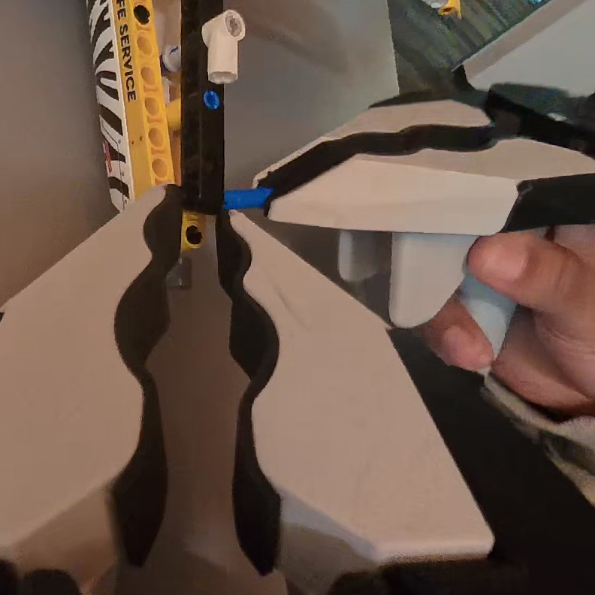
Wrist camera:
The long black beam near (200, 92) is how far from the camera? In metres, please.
around 0.142 m

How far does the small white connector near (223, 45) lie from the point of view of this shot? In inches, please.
around 5.5 in

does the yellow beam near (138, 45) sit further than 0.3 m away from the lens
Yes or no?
no

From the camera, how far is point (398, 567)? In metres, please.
around 0.067 m

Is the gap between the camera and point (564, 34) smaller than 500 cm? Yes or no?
yes

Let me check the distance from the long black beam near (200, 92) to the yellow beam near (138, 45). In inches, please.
around 0.9 in

